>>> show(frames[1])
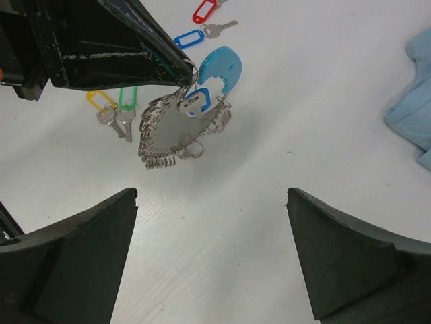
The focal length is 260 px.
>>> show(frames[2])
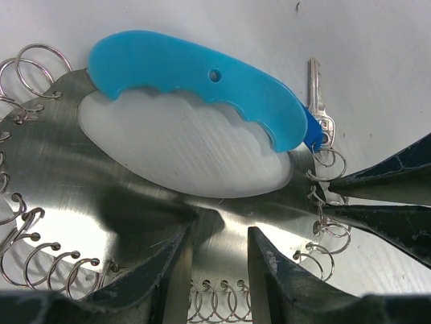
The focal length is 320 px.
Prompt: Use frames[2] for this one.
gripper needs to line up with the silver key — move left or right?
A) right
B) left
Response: A) right

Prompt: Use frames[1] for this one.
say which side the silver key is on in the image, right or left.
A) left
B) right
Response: A) left

